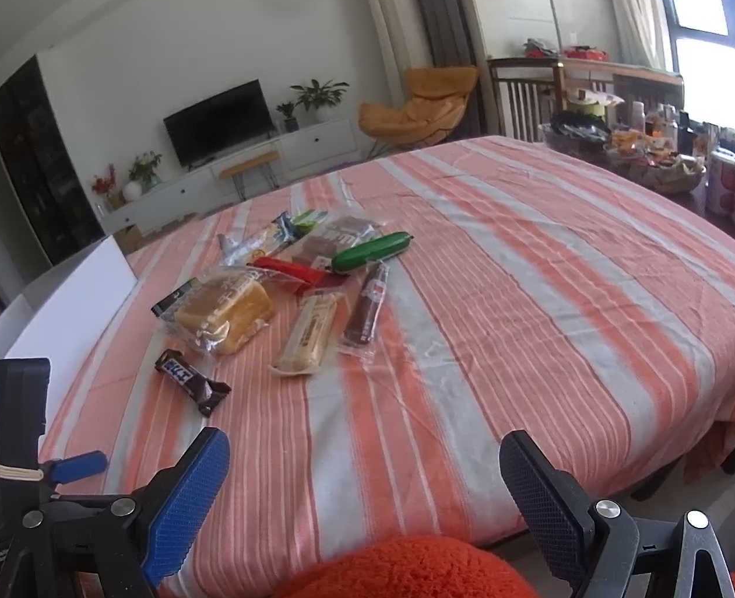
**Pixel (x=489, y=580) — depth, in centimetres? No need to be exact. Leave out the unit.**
10

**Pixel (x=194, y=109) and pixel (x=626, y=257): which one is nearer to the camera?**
pixel (x=626, y=257)

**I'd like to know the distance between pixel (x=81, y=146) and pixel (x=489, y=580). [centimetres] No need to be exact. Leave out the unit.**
375

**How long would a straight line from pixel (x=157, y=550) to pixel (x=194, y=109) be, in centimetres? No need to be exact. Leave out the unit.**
324

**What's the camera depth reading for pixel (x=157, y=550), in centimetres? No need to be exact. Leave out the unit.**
5

